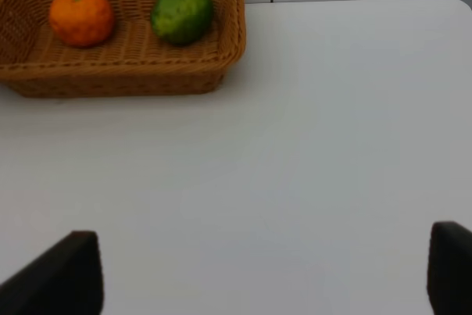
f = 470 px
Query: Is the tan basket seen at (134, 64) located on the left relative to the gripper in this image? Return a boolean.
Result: true
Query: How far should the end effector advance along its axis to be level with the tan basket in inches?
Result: 15.0 inches
